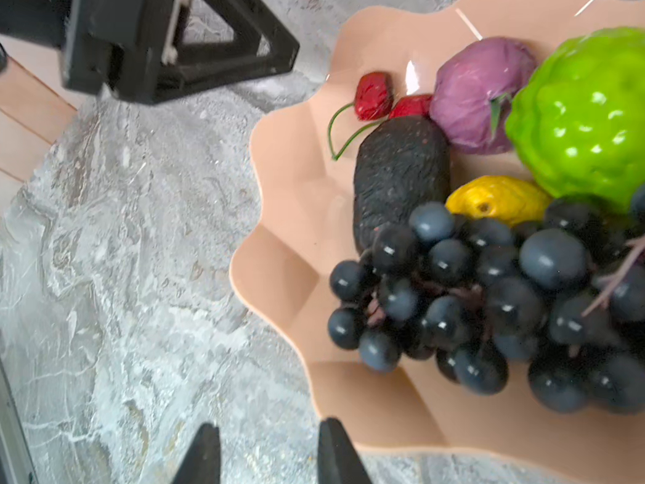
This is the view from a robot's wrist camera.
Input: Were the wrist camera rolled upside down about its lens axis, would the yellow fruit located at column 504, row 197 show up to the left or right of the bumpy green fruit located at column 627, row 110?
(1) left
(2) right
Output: (2) right
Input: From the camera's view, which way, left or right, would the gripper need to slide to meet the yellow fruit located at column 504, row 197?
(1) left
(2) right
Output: (2) right
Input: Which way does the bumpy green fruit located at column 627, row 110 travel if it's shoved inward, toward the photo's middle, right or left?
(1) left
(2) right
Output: (1) left
